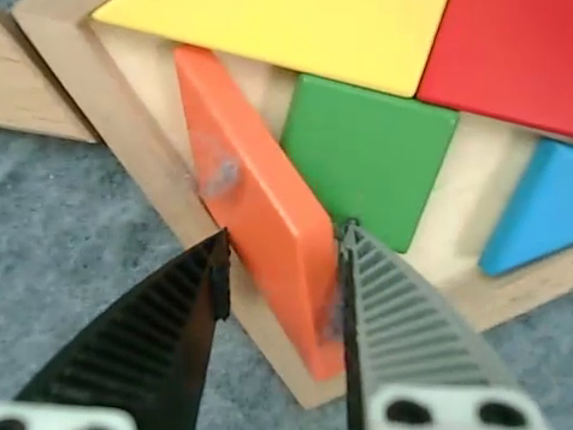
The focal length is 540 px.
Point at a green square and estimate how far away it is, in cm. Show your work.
Position in the image: (368, 151)
Edges: (282, 134), (434, 184)
Apparent size = sqrt((434 - 282)^2 + (184 - 134)^2) = 160 px
Real size: about 3.4 cm
Depth = focal length * real size / apparent size = 540 * 3.4 / 160 = 11.5 cm
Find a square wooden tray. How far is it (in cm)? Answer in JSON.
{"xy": [68, 36], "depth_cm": 11.0}
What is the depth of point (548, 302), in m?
0.136
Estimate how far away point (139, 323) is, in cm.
9.7
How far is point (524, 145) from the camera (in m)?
0.122
